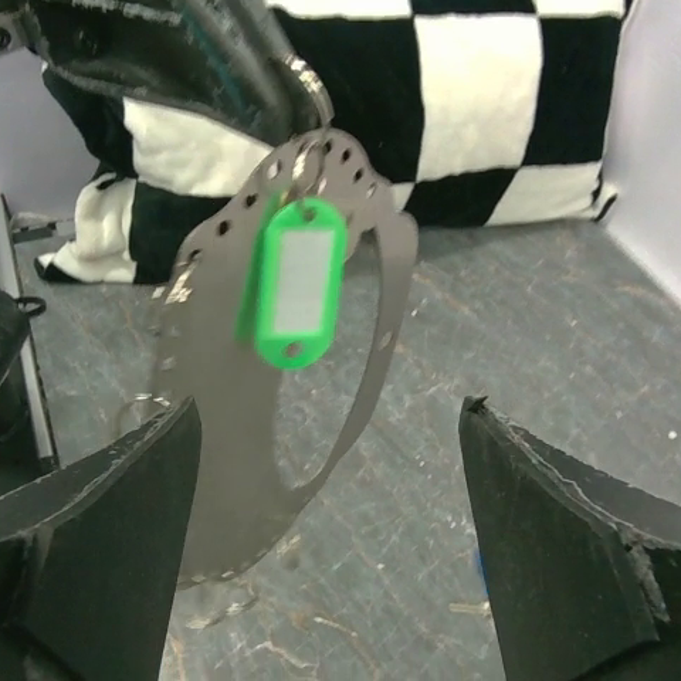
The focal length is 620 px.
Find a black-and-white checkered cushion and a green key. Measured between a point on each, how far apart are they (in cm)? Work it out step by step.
Black-and-white checkered cushion: at (470, 81), depth: about 60.4 cm
Green key: at (300, 258), depth: about 15.9 cm
Offset across the image: about 27.6 cm
Depth offset = 60.4 - 15.9 = 44.5 cm
Distance = sqrt(offset across the image^2 + depth offset^2) = sqrt(27.6^2 + 44.5^2) = 52.4 cm
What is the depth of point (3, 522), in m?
0.076
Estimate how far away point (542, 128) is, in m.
0.677
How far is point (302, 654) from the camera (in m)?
0.439
